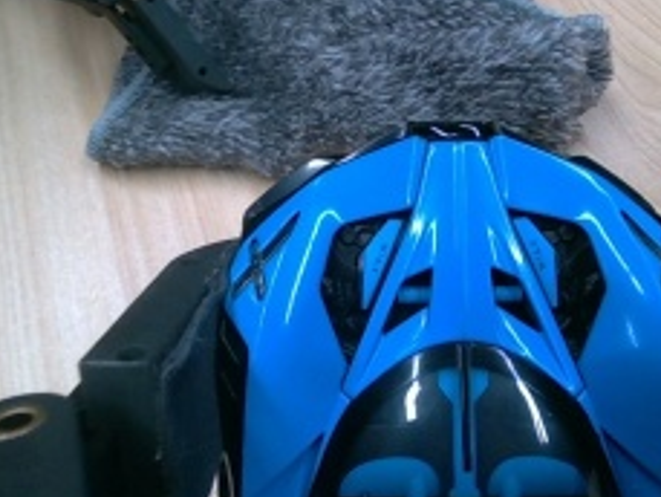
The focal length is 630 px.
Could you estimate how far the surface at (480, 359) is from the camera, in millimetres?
It's roughly 68 millimetres from the lens.
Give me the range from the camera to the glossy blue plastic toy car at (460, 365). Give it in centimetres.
Estimated at 6.8 centimetres.
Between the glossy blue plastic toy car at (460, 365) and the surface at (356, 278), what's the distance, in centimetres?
I get 1.5 centimetres.
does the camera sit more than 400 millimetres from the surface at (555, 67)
Nope
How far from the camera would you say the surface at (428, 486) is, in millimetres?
Roughly 68 millimetres.
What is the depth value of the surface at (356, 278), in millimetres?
It's roughly 73 millimetres from the lens.
